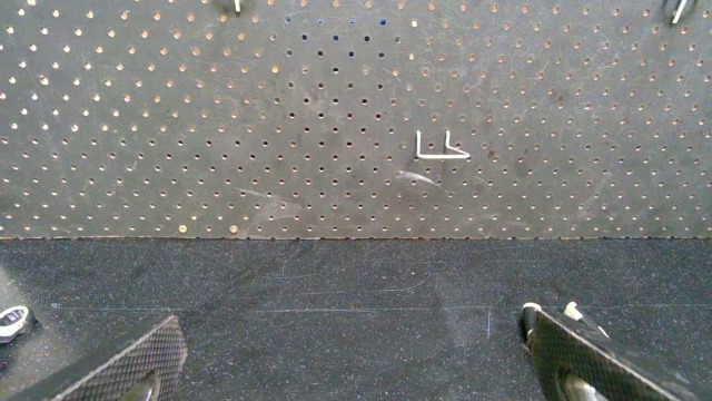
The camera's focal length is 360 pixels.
Straight-line range from the fingertips to the pegboard located at (x=206, y=121): 11.0 in.
